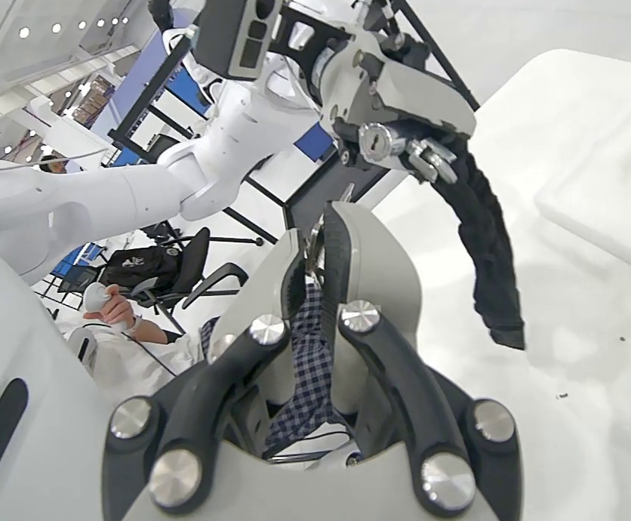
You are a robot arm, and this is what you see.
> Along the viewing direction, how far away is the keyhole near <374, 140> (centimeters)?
I'd say 20.4 centimeters.
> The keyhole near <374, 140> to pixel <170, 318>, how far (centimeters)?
Best guess: 225.6 centimeters.
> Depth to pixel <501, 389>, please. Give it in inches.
The camera is 16.7 inches from pixel <501, 389>.
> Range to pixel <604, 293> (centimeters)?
Looks like 38.4 centimeters.
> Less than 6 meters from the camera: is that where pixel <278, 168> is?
yes
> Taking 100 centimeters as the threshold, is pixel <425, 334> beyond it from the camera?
no
